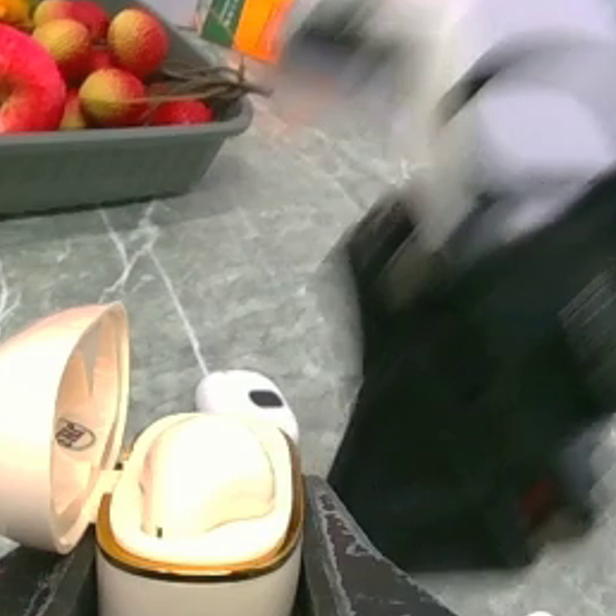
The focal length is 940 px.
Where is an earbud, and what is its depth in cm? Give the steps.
Location: (206, 471)
Opposite edges: (142, 476), (273, 476)
Size in the image = 273 − 142 = 131 px
Actual size ≈ 1.4 cm
Depth = focal length × actual size / size in the image = 940 × 1.4 / 131 = 10.0 cm
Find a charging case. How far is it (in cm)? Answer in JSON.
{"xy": [196, 588], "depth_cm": 9.1}
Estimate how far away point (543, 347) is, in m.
0.22
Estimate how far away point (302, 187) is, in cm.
70.0
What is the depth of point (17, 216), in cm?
52.7
